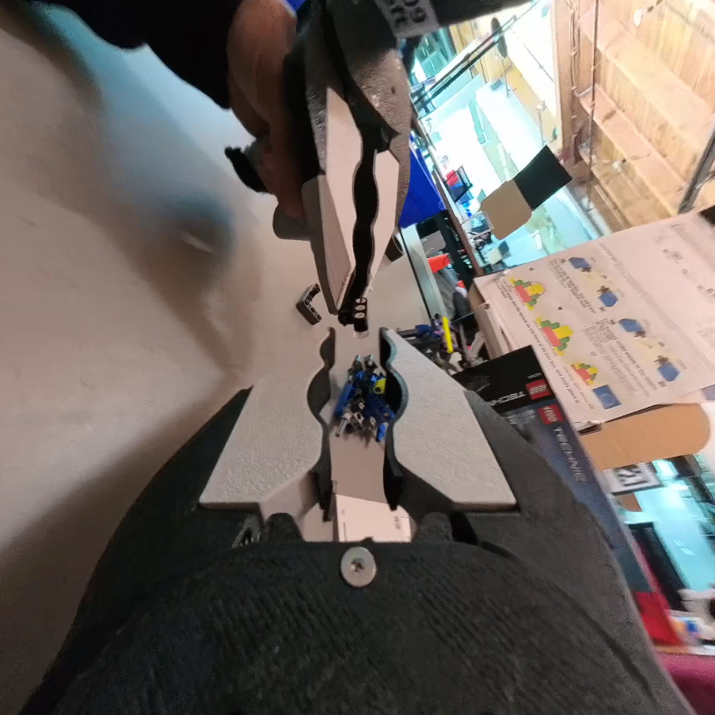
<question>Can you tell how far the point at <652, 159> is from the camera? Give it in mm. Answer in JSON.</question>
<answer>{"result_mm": 4591}</answer>
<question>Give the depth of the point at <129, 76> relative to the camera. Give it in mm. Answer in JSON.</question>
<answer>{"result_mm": 197}</answer>
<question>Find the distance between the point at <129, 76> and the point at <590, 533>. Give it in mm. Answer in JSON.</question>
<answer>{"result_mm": 323}</answer>
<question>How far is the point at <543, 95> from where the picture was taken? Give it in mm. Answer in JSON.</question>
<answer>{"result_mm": 4923}</answer>
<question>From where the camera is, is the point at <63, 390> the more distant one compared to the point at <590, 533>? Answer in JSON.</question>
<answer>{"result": true}</answer>
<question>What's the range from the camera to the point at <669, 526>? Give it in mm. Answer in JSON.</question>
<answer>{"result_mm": 4501}</answer>
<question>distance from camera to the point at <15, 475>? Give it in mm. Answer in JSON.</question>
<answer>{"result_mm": 94}</answer>
